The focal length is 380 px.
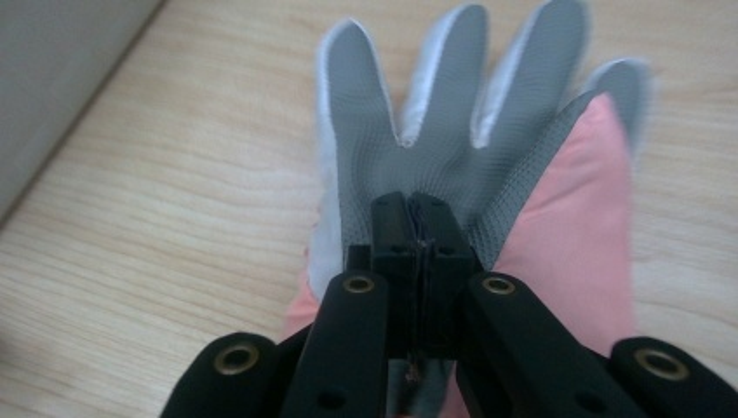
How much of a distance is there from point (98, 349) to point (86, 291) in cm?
2.7

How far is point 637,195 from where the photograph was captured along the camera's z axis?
0.151m

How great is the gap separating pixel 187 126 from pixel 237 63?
45mm

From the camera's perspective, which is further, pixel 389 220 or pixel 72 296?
pixel 72 296

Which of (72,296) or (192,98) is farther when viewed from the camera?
(192,98)

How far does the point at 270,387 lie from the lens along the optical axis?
0.054m

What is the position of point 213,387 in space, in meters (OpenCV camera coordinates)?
(-0.021, 0.025, 0.052)

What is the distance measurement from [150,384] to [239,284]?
48mm

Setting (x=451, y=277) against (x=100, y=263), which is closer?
(x=451, y=277)

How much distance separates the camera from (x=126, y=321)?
0.155m

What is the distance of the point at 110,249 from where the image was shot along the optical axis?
169 mm

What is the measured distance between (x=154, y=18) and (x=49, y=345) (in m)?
0.189

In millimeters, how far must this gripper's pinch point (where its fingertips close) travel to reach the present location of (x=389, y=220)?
18

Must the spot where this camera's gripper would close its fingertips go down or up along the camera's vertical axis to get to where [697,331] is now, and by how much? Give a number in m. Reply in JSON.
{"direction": "down", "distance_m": 0.034}

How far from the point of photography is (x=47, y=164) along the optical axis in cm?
19.2

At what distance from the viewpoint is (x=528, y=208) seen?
12.2 cm

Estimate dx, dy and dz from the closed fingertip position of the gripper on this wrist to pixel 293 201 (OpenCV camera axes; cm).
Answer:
(-4.2, -1.2, 5.6)

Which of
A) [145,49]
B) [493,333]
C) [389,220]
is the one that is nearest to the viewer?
[493,333]

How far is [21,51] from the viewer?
0.167 m

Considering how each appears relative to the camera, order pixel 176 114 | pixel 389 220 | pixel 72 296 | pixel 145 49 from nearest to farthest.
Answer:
pixel 389 220 → pixel 72 296 → pixel 176 114 → pixel 145 49

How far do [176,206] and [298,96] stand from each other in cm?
7.9

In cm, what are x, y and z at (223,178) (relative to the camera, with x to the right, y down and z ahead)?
(-6.7, -1.5, 17.7)

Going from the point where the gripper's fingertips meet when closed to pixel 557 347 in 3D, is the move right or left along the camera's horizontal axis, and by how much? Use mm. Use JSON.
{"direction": "right", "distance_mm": 19}

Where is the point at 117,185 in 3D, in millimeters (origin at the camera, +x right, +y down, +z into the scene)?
(-122, -12, 182)

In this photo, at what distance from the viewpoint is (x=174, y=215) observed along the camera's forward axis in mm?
172

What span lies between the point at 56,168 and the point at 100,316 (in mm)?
87

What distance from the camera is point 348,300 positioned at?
2.69 inches
